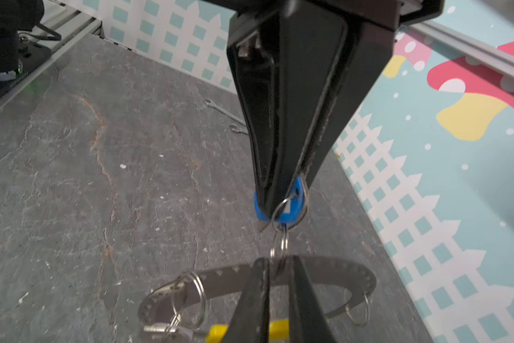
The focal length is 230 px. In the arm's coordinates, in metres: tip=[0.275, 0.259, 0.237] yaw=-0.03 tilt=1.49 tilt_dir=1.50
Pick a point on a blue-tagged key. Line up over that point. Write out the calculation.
Blue-tagged key: pixel (294, 194)
Going straight down, the gripper lands at: (276, 274)
Offset right in the picture ≈ -0.007 m, after correcting for the viewing angle (in raw pixels, the point is right of the landing spot)
Offset up in the picture ≈ 0.018 m
Picture right, in the arm's axes = (cos(yaw), sin(yaw)) = (cos(-0.03), sin(-0.03)) = (1.000, -0.030)
Picture up, in the arm's axes = (-sin(yaw), cos(yaw)) = (0.030, 1.000)
Move = offset right × picture right + offset up × picture up = -0.007 × (1.000, -0.030) + 0.018 × (0.030, 1.000) = (-0.006, 0.018) m
New position = tip + move = (0.275, 0.259) + (-0.006, 0.018) = (0.269, 0.277) m
Distance to move = √((-0.006)² + 0.018²) = 0.019 m
Lined up already (within 0.02 m)? 0.019 < 0.02, so yes
